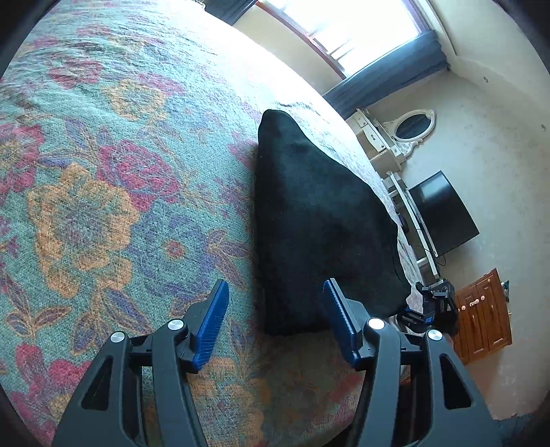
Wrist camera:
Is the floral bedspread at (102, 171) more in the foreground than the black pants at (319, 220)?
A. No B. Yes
B
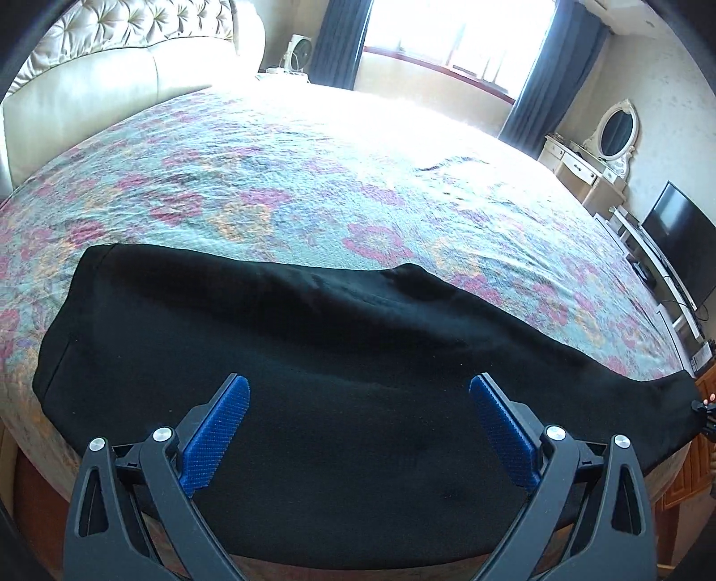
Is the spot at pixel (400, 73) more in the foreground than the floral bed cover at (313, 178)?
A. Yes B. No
B
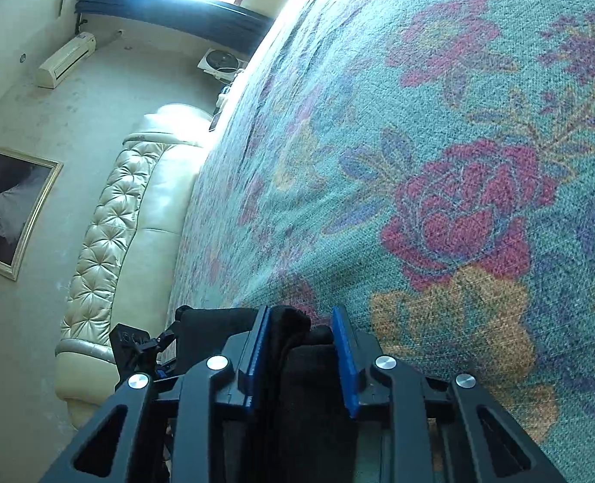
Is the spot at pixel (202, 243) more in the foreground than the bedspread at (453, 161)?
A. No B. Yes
A
